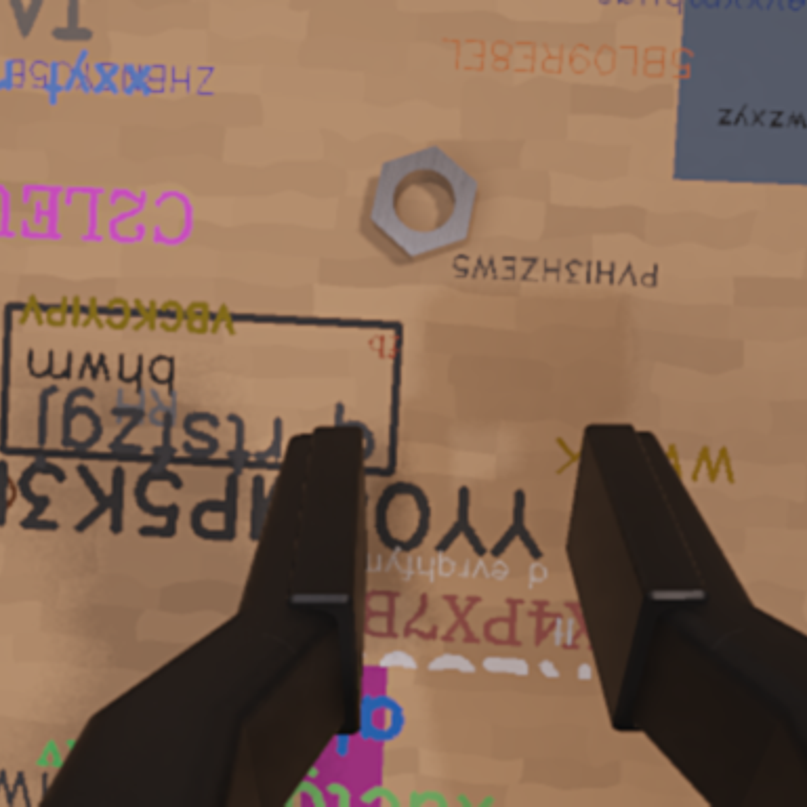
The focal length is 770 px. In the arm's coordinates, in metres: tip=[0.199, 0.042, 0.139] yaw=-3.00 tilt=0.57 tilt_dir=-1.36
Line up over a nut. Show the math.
Nut: at (412, 175)
Where the gripper would land: (450, 437)
Gap right in the picture ~ -0.010 m
Gap up in the picture ~ 0.071 m
Picture right, in the arm's axes = (cos(yaw), sin(yaw)) = (cos(-3.00), sin(-3.00)) = (-0.990, -0.141)
Picture up, in the arm's axes = (-sin(yaw), cos(yaw)) = (0.141, -0.990)
Move = gap right * picture right + gap up * picture up = -0.010 * (-0.990, -0.141) + 0.071 * (0.141, -0.990) = (0.020, -0.069) m
Goal = tip + move = (0.199, 0.042) + (0.020, -0.069) = (0.219, -0.027) m
Length of the move = sqrt(0.020**2 + (-0.069)**2) = 0.072 m
Lined up to begin with (within 0.02 m)? 0.072 >= 0.02, so no
